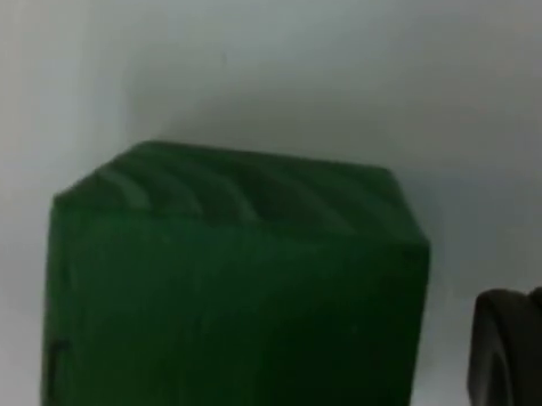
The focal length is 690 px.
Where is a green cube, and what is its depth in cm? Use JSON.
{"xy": [237, 275], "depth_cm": 8.7}
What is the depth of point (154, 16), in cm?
13.6
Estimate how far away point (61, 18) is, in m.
0.14
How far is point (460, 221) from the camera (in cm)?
13.6
